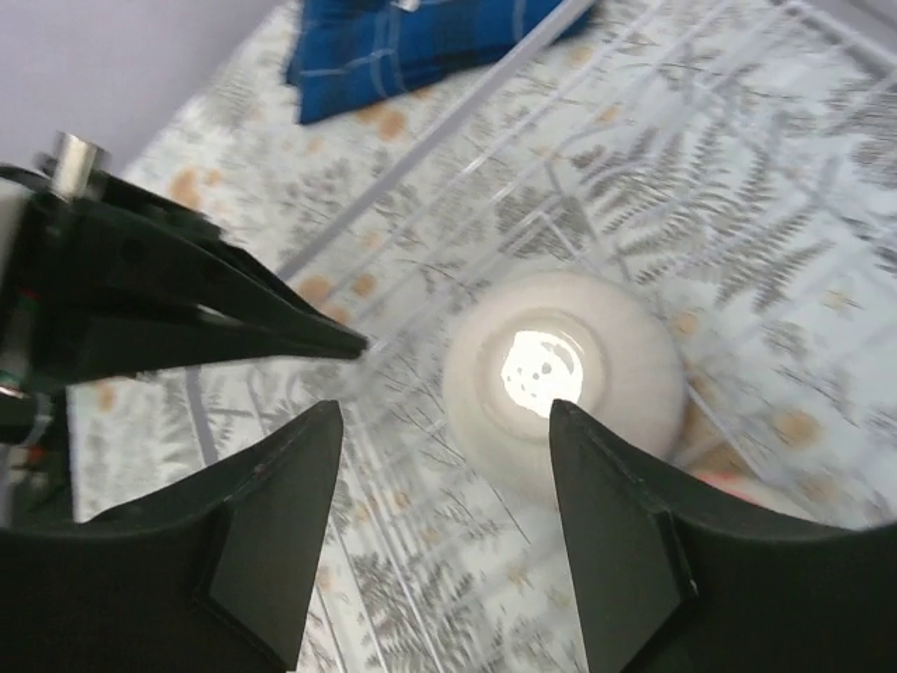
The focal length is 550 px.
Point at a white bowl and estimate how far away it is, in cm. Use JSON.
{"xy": [562, 335], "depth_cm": 22.3}
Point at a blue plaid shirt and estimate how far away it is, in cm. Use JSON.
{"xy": [366, 52], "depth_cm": 46.0}
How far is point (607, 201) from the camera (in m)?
0.34
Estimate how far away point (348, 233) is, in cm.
45.1
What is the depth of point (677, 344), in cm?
29.7
